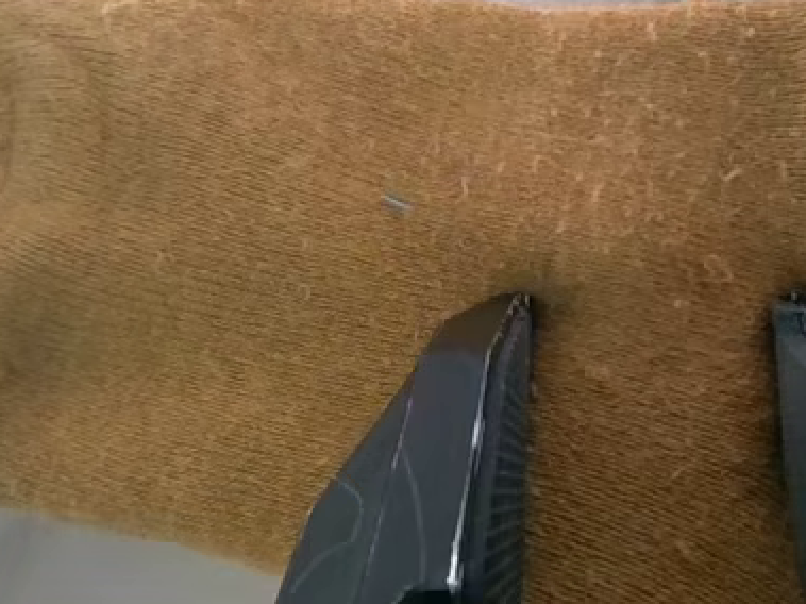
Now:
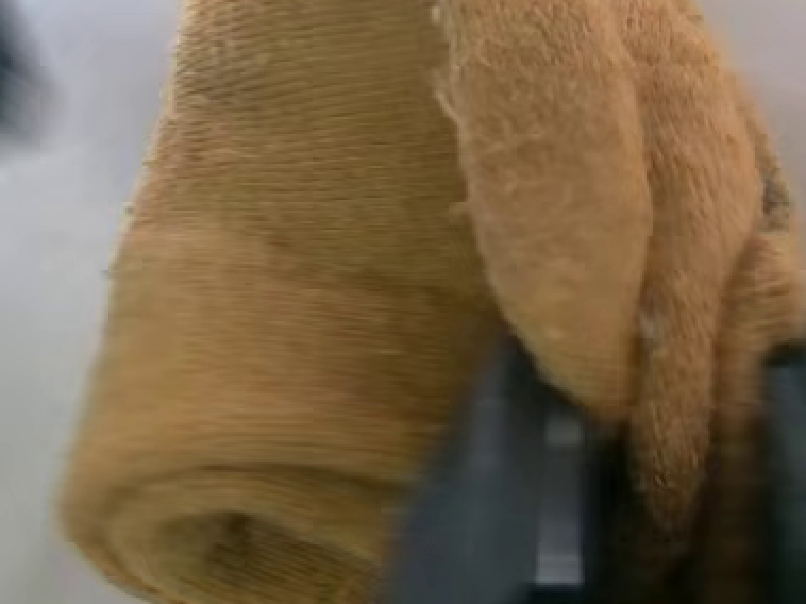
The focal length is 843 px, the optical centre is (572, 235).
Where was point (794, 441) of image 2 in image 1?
on the gripper
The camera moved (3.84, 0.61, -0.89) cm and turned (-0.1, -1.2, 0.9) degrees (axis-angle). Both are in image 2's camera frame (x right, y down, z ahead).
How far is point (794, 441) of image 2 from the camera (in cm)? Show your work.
Match in image 1: it moves with the camera, so can't triangulate
Estimated depth ≈ 6.7 cm
